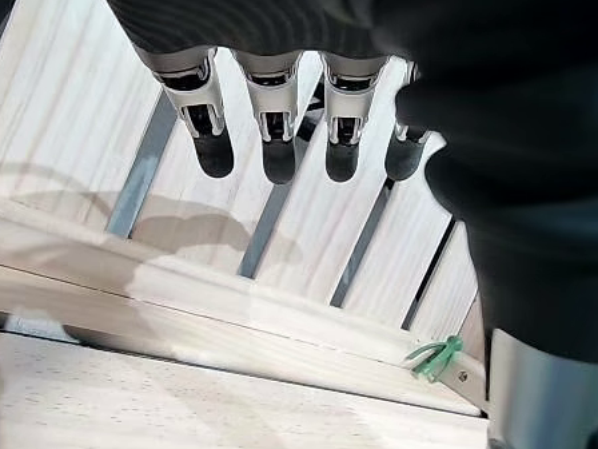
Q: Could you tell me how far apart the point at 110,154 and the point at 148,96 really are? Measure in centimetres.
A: 3.6 centimeters.
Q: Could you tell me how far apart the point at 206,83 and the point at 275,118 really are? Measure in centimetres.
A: 3.2 centimeters.
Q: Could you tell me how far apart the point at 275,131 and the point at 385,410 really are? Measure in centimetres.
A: 14.6 centimeters.
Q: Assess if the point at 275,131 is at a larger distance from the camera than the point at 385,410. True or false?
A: False.
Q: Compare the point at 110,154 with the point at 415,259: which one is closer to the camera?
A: The point at 110,154.
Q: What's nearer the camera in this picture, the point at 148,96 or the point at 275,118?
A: The point at 275,118.
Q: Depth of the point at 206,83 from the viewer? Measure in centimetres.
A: 13.8 centimeters.
